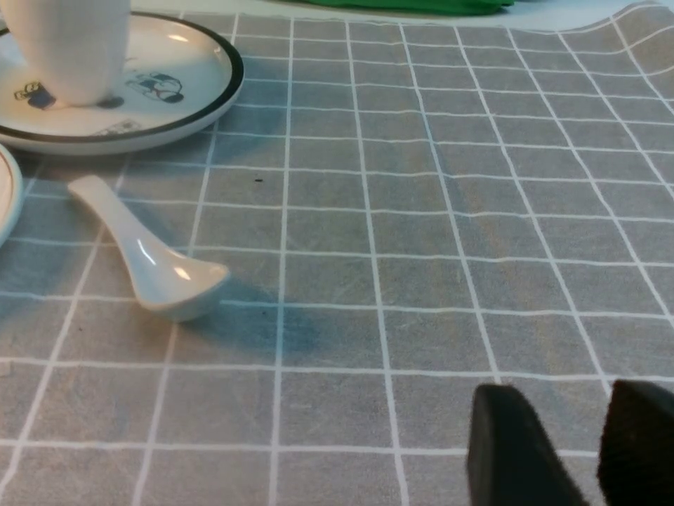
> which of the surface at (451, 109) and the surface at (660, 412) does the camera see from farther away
the surface at (451, 109)
